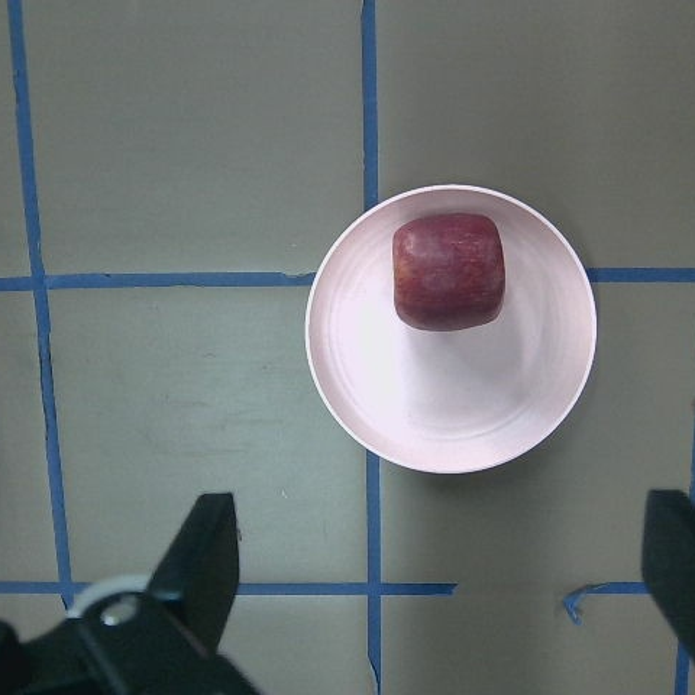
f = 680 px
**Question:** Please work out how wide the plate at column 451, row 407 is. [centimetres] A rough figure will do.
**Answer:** Just about 20 centimetres.

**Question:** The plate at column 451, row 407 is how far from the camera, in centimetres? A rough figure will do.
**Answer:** 49 centimetres or so.

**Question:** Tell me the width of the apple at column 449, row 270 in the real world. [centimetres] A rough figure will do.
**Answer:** I'd say 7 centimetres.

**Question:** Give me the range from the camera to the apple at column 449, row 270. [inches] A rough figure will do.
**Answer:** Maybe 16 inches.

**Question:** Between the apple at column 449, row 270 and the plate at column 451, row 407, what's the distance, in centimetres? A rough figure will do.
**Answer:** Somewhere around 13 centimetres.

